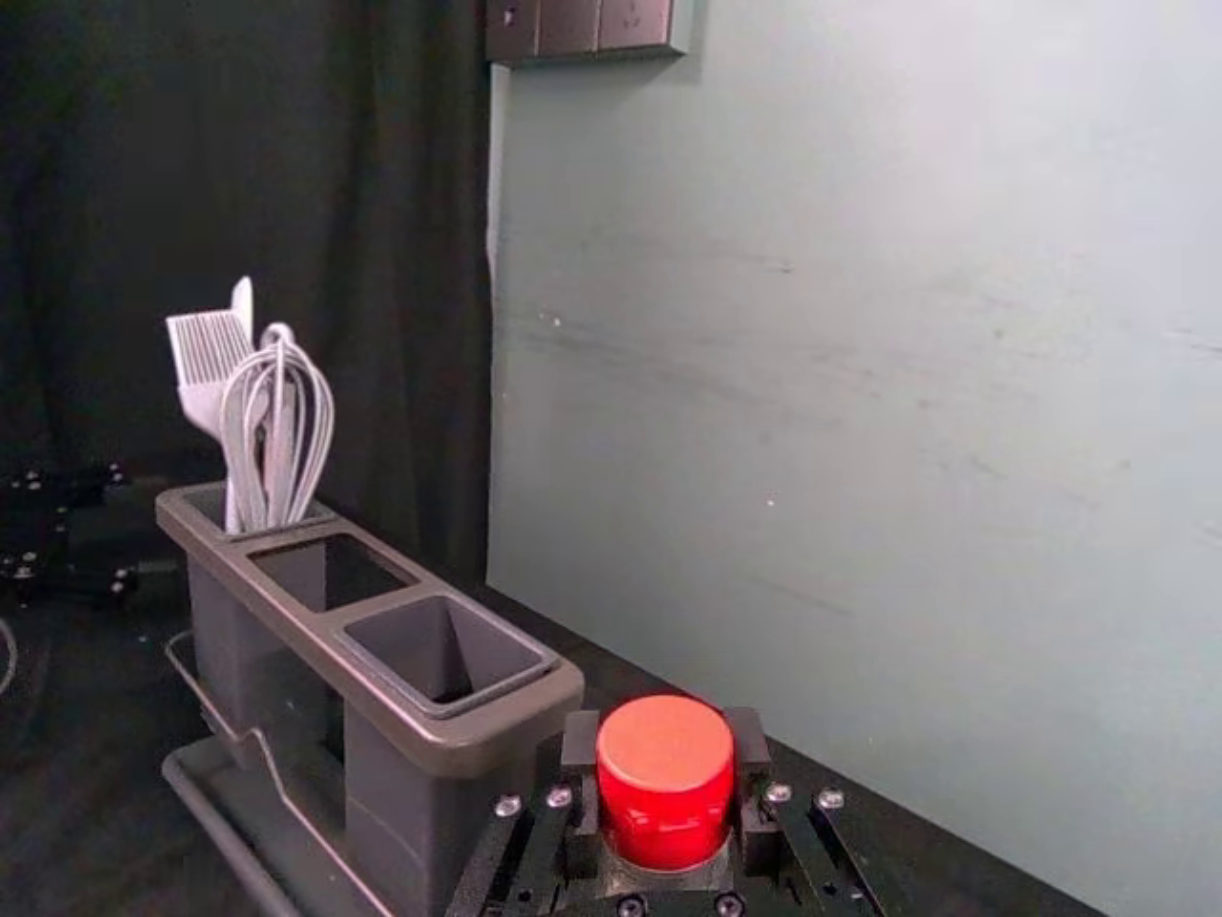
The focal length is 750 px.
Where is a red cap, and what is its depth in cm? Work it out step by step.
Position in the image: (665, 782)
Edges: (666, 694), (666, 872)
Apparent size = 872 − 694 = 178 px
True size ≈ 3.0 cm
Depth = focal length × true size / apparent size = 750 × 3.0 / 178 = 12.6 cm
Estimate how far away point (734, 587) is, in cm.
84.8
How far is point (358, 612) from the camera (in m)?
0.271
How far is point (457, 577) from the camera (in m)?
0.682
